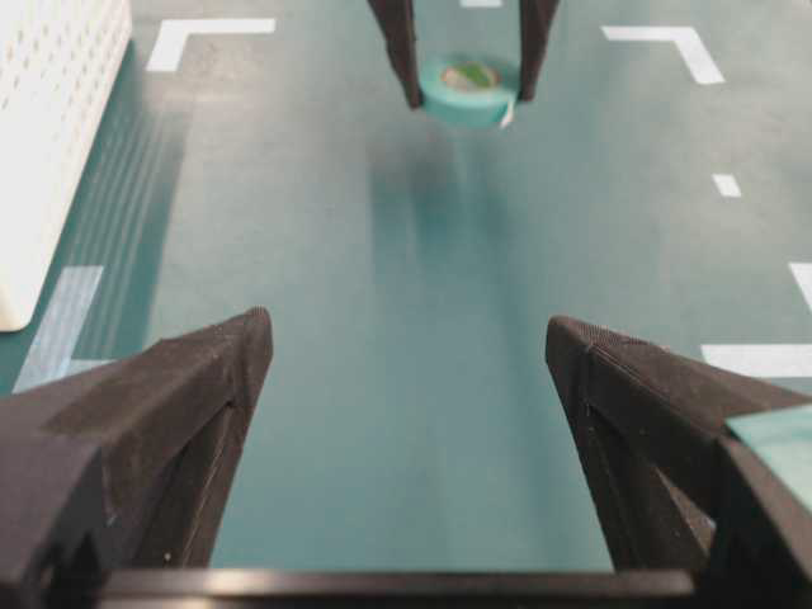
| the teal tape seen at [470, 91] real width (centimetres) | 4.3 |
| direct distance the teal tape seen at [470, 91]–the white basket seen at [64, 47] (centimetres) | 19.2 |
| the teal tape seen at [470, 91] camera distance (centimetres) | 35.8 |
